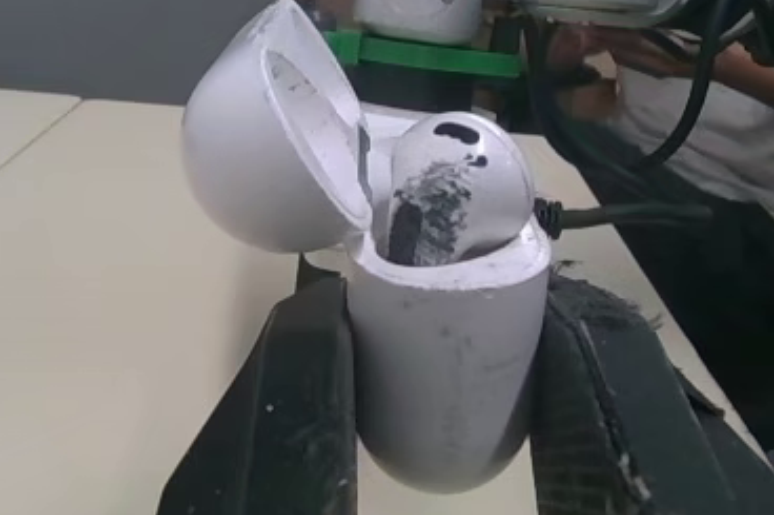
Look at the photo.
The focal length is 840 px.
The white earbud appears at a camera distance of 3.1 inches.
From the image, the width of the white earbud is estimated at 0.5 inches.
